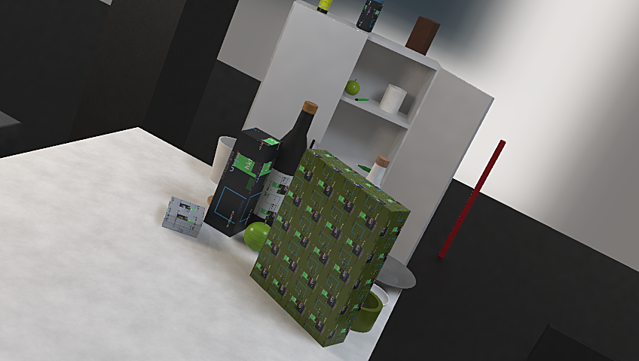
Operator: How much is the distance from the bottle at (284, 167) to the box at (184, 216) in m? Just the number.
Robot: 0.23
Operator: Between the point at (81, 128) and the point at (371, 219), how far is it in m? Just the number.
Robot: 1.92
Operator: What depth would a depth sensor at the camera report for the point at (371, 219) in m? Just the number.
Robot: 1.06
